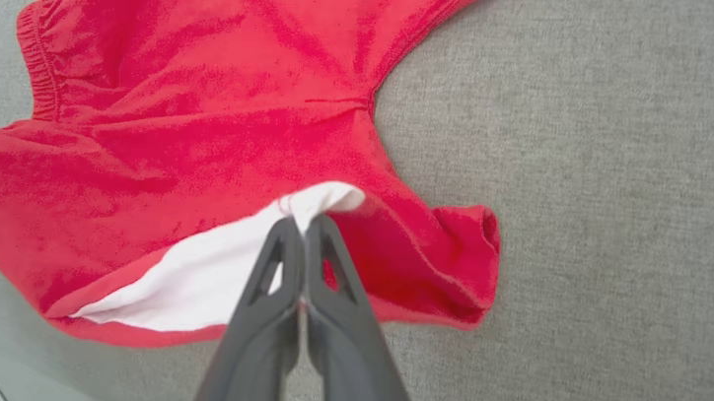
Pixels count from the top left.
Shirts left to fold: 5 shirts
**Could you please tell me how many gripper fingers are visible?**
Two fingers

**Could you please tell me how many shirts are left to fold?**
5 shirts

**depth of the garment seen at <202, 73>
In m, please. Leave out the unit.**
0.269

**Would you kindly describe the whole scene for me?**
A red piece of clothing with a white inner area lies on a grey, fabric-like surface. A dark grey two-fingered gripper reaches in from the bottom edge and appears to be pinching the white material near the garment's opening.

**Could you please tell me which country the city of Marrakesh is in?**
Marrakesh is in Morocco.

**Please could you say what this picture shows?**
The picture shows a gripper holding part of a red and white garment on a grey surface.

